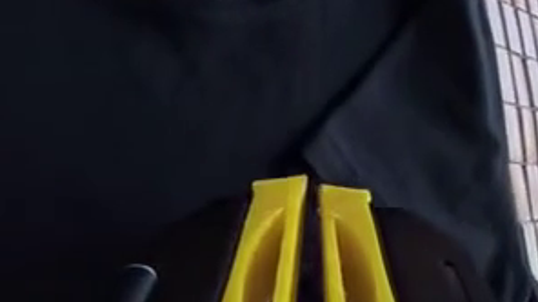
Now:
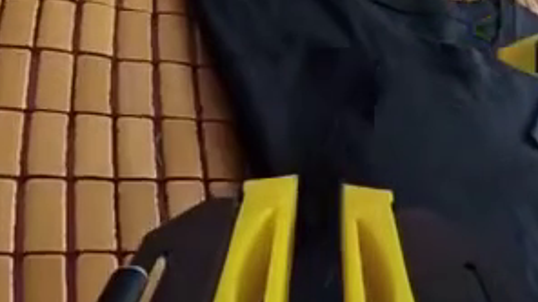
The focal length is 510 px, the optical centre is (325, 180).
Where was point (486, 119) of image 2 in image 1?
[190, 129]
